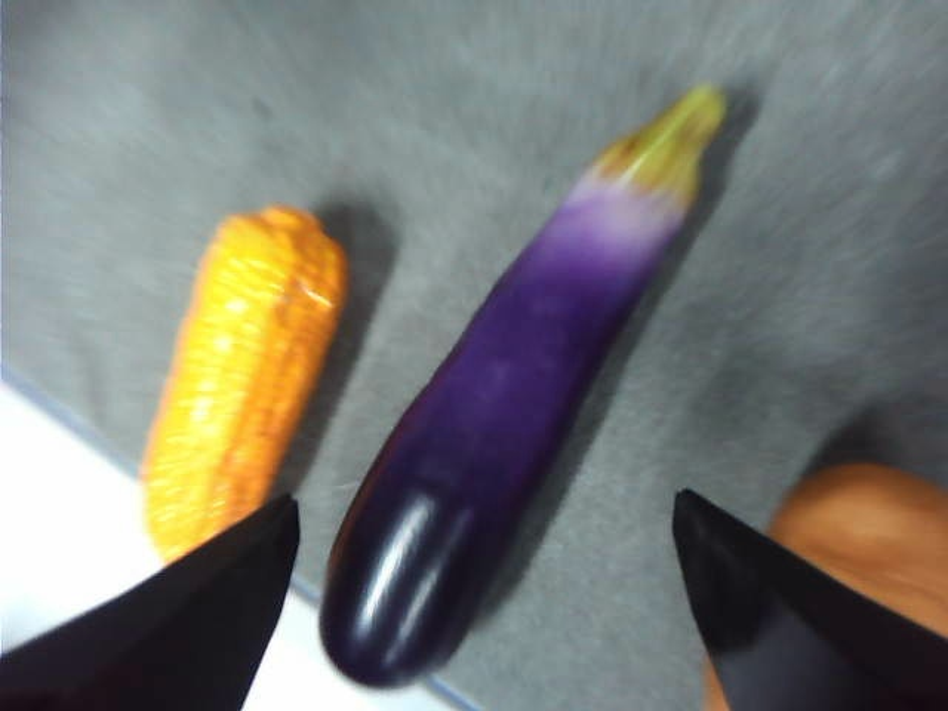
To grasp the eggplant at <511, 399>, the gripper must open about 0.04 metres.
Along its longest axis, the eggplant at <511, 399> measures 0.17 metres.
